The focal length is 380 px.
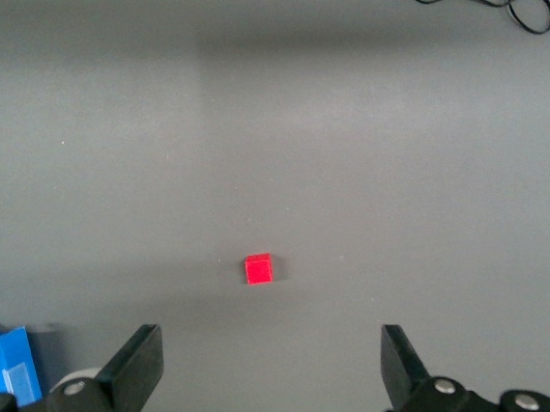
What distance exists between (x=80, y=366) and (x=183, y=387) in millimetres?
172

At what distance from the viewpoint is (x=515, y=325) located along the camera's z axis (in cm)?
60.6

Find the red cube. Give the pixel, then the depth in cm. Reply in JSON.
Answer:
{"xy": [258, 269], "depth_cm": 56.1}

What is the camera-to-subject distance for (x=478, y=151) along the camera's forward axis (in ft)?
1.85

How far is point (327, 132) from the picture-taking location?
0.56 m

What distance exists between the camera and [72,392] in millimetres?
105

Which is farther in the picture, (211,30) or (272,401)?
(272,401)

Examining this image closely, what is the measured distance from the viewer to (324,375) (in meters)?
0.62

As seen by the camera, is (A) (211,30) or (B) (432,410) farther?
(A) (211,30)

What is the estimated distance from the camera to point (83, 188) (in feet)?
1.90

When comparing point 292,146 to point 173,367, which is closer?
point 292,146

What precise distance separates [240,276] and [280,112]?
0.864 feet

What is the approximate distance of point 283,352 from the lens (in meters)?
0.62

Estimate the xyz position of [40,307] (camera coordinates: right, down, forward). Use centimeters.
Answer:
(-37.7, 16.3, 60.9)

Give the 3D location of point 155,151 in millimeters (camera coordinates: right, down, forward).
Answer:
(-180, -82, 570)

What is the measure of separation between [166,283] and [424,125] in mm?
472

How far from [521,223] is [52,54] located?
0.76m

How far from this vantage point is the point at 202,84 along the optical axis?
0.56 m
